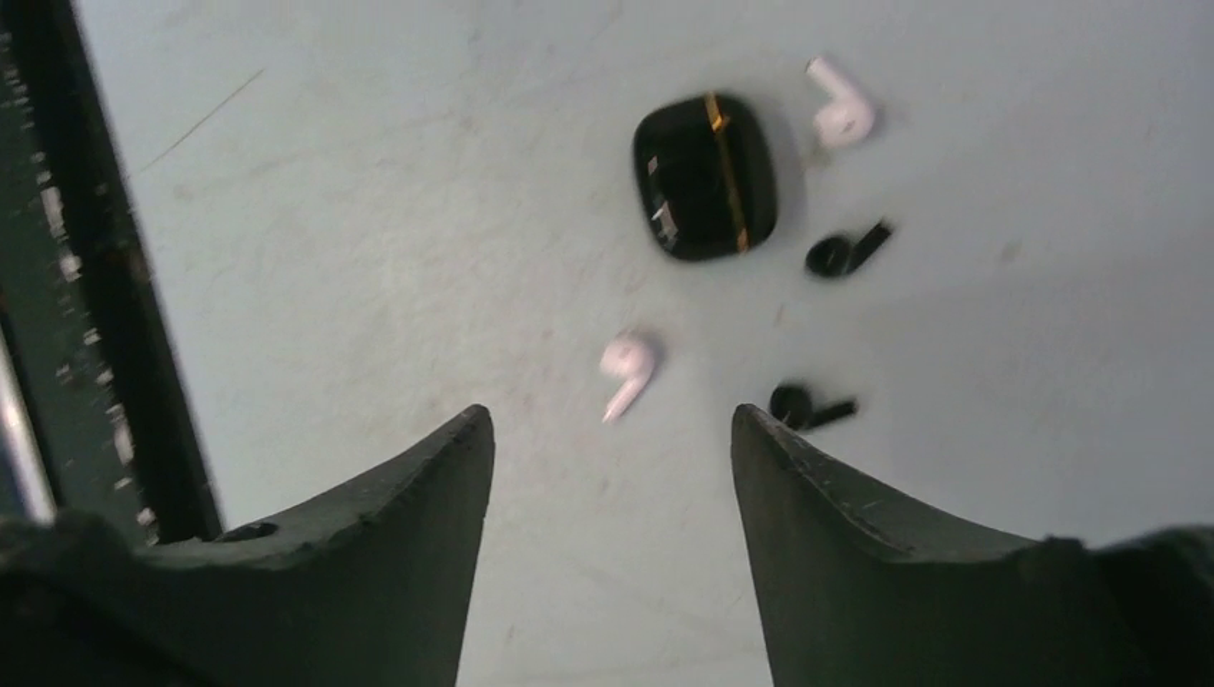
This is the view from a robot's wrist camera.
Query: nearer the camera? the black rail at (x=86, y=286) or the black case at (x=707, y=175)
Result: The black case
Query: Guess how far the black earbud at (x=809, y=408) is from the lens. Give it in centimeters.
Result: About 21.2 centimeters
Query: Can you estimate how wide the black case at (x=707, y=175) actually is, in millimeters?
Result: About 43 millimeters
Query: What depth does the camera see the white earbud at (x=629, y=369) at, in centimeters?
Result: About 21.6 centimeters
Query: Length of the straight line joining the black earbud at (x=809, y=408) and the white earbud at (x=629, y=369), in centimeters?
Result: About 6.4 centimeters
